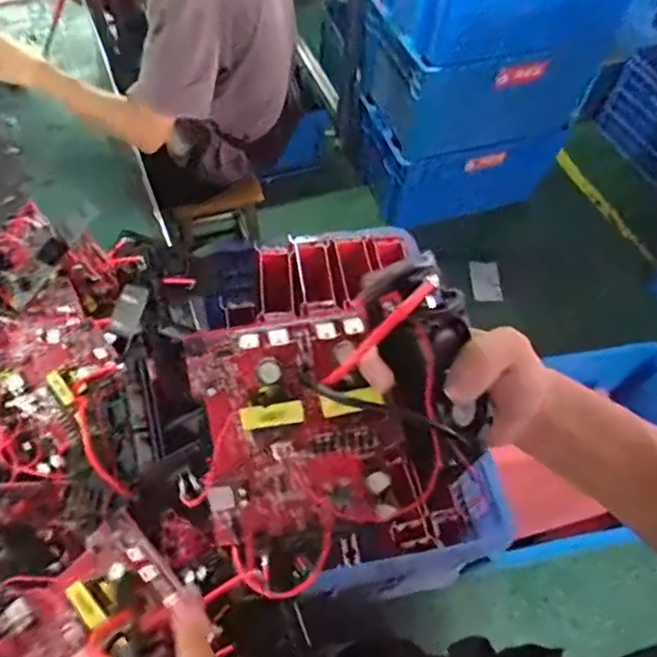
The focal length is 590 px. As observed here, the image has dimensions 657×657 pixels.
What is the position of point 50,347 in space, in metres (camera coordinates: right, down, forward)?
(-0.305, 0.021, 0.647)

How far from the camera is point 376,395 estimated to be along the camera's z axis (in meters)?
0.336

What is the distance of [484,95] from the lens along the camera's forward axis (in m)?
1.653

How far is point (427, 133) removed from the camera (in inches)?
69.79

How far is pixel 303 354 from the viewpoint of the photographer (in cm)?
35.7

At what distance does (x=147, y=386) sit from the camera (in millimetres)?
512

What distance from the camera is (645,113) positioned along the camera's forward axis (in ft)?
6.905

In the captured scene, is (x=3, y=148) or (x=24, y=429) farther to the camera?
(x=3, y=148)

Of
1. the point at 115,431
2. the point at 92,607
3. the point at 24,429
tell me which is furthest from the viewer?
the point at 24,429

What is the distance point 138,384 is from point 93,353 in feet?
0.356

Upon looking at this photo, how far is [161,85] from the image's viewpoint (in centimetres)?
95.3

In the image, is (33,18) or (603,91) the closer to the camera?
(33,18)

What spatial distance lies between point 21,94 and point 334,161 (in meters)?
1.100

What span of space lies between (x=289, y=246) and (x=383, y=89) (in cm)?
88.9

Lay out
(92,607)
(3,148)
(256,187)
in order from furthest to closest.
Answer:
1. (256,187)
2. (3,148)
3. (92,607)

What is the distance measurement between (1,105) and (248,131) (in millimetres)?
436

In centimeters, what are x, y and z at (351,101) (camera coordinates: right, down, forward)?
(7.4, -74.0, 191.9)

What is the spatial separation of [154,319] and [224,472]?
43.9cm

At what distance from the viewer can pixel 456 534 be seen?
0.949m

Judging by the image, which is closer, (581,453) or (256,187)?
(581,453)

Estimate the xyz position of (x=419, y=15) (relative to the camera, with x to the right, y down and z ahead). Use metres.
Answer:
(0.221, -0.761, 1.436)

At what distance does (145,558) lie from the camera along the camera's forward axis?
18.24 inches

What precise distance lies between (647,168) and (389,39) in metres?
1.266
